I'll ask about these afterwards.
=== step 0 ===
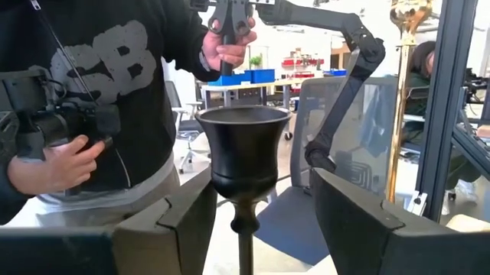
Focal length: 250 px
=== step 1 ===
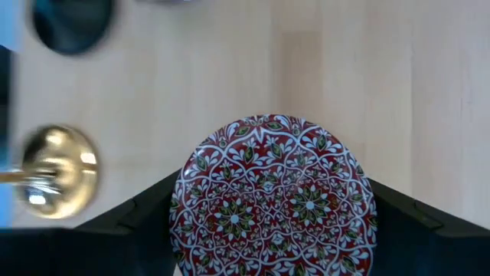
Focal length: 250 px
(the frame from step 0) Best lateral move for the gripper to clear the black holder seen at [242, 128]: right.
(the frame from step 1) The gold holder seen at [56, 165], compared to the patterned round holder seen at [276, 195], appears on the left side in the image.
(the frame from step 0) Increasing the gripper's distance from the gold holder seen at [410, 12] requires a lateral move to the left.
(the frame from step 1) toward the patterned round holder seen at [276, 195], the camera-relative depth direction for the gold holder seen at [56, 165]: closer
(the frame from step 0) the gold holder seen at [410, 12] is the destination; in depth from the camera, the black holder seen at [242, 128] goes farther
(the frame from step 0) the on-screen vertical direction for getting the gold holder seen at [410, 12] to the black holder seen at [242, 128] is down
